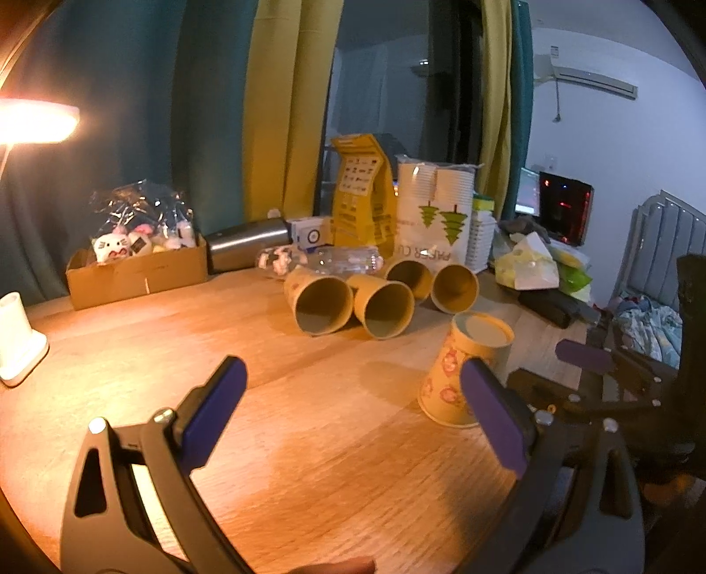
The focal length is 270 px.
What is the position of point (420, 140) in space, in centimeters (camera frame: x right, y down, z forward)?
(36.1, -76.1, 122.5)

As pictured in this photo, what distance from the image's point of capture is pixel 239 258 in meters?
0.458

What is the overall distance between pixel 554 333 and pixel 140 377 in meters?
0.556

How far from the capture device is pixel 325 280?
0.312m

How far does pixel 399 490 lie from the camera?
0.145m

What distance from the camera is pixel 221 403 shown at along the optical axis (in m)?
0.086

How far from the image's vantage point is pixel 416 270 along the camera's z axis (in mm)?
402

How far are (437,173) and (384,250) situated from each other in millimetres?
190

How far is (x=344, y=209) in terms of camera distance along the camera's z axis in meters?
0.566

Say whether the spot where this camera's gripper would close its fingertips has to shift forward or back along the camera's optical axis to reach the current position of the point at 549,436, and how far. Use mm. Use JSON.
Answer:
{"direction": "back", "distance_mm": 78}

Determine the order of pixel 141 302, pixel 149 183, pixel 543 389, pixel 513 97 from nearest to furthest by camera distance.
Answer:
pixel 543 389 < pixel 141 302 < pixel 149 183 < pixel 513 97

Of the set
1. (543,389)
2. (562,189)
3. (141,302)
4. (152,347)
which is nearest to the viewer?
(543,389)

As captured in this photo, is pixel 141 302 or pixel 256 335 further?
pixel 141 302

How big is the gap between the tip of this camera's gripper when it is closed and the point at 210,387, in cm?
6.9

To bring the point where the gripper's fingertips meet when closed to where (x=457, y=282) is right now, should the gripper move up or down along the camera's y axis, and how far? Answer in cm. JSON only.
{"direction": "up", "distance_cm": 4.2}

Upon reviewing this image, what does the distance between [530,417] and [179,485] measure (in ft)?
0.323

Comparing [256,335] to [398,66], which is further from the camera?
[398,66]

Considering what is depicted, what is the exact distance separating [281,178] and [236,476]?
1.686ft

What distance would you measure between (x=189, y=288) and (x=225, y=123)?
288 millimetres

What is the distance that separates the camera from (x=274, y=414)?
7.90 inches

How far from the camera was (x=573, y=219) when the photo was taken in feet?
4.644

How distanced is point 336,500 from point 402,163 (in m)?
0.508

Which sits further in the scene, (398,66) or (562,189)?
(562,189)

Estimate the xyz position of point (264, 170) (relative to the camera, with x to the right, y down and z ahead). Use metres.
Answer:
(-0.169, -0.227, 0.473)

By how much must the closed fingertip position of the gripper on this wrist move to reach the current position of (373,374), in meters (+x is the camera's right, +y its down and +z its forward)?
(0.023, 0.052, 0.131)

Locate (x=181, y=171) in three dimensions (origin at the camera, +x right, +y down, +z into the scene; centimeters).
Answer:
(-32.4, -22.0, 40.9)

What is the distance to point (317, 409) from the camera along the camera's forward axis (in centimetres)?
21.2
